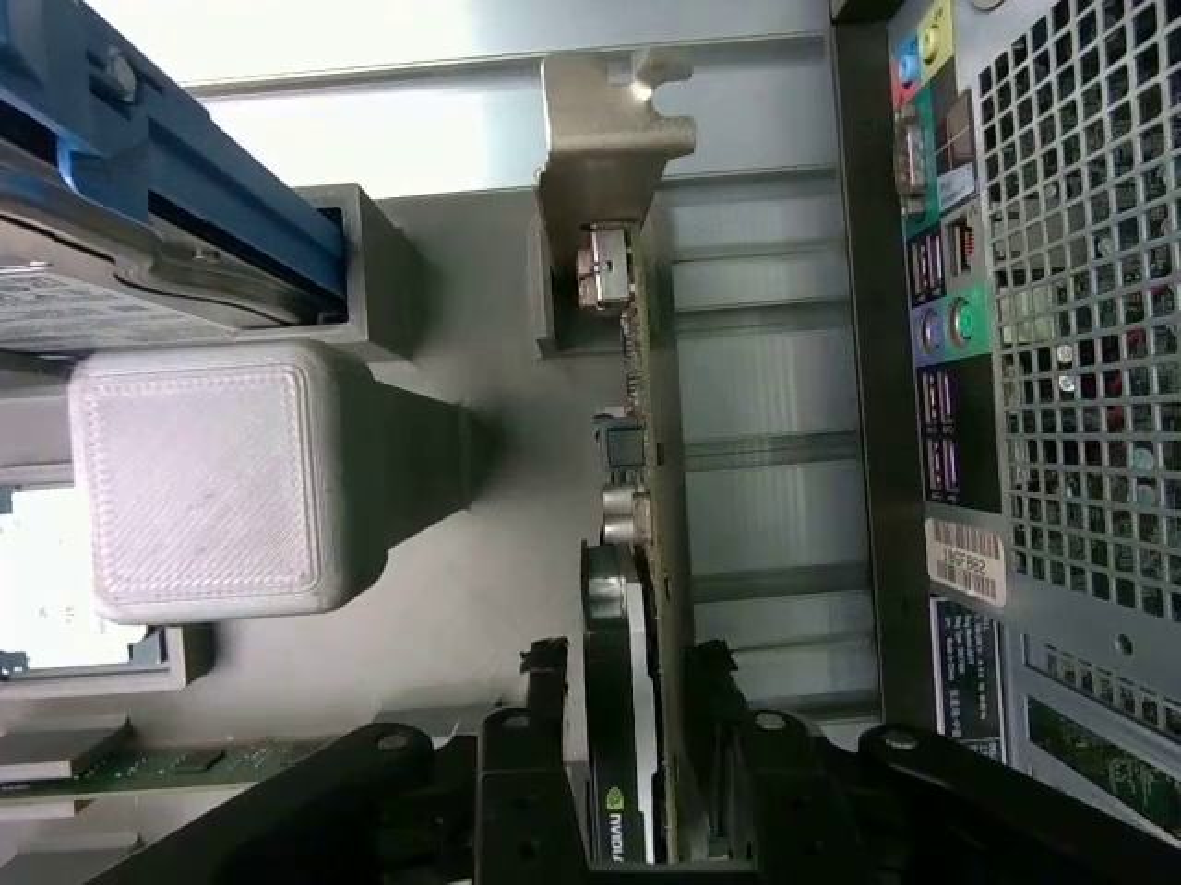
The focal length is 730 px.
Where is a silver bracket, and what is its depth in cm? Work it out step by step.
Pixel: (613, 146)
Opposite edges: (547, 162), (686, 153)
Size in pixels = √((686 − 547)² + (162 − 153)²) = 139 px
Real size ≈ 1.8 cm
Depth = focal length × real size / size in pixels = 730 × 1.8 / 139 = 9.5 cm
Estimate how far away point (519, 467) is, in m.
0.213
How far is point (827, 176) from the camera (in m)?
0.215
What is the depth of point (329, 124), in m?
0.216
